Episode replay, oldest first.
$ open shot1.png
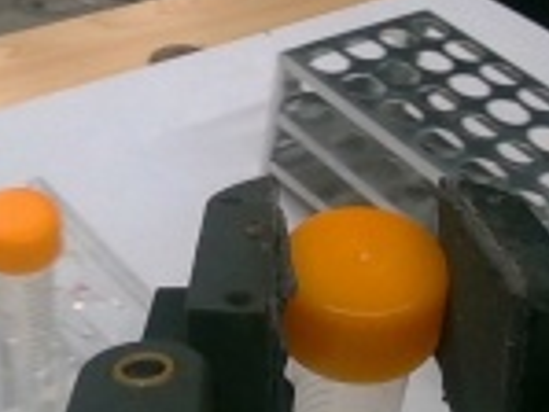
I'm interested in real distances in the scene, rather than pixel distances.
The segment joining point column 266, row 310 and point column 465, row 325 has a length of 3.0 cm.
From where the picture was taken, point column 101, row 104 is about 44.4 cm away.
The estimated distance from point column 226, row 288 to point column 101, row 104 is 37.9 cm.
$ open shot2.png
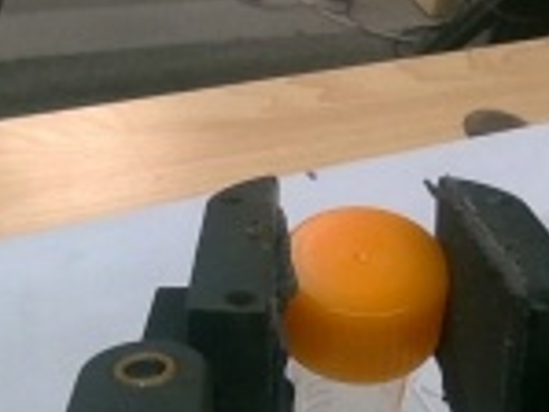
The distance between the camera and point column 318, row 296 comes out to 10.0 cm.
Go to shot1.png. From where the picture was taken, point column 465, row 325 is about 9.7 cm away.
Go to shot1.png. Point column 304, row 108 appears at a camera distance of 38.3 cm.
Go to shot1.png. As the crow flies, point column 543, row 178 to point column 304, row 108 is 11.8 cm.
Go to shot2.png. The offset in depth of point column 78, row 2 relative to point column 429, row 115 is 127.4 cm.
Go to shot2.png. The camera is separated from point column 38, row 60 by 157.4 cm.
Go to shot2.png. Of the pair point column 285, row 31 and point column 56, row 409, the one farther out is point column 285, row 31.
